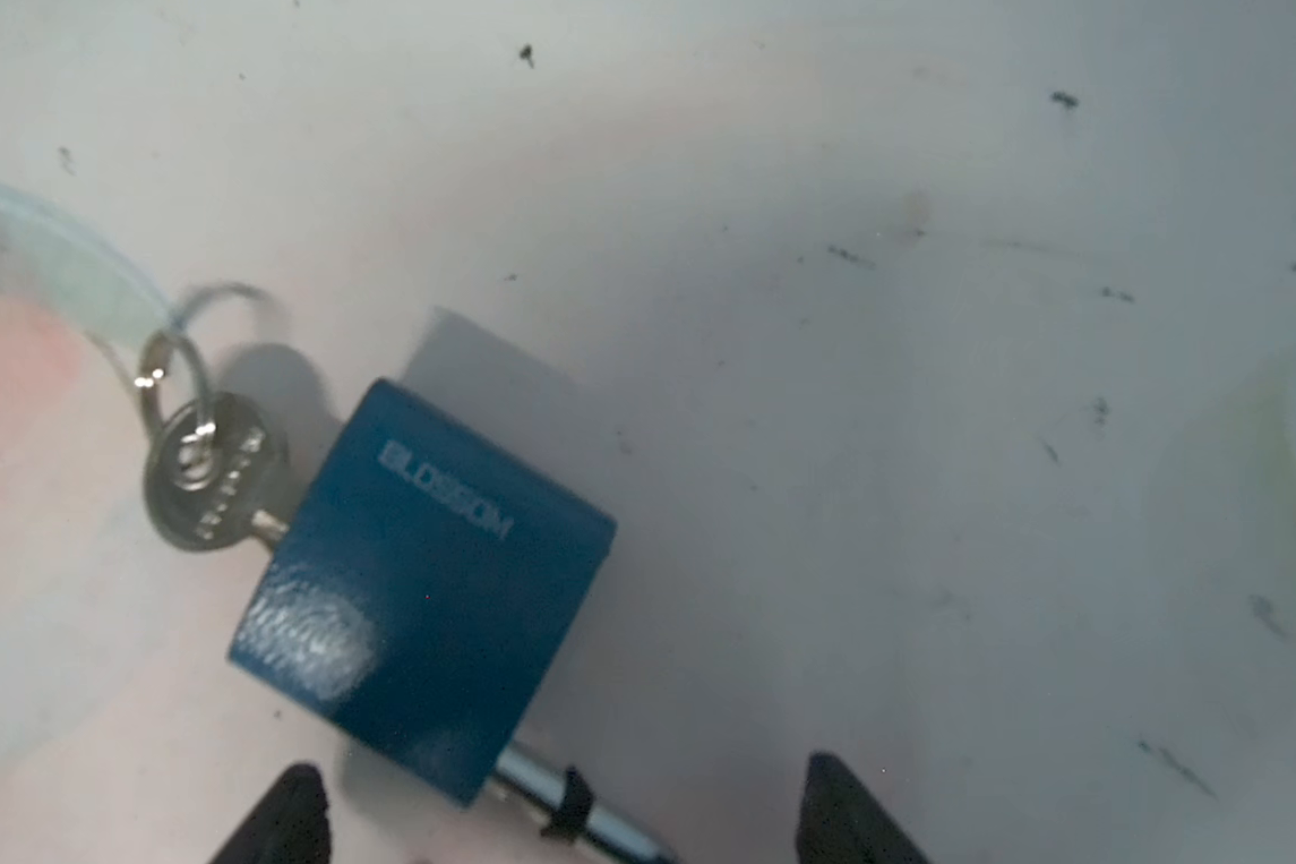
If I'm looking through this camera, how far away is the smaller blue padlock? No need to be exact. about 3 in
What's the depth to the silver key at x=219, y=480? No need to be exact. about 4 in
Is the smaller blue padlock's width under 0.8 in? no
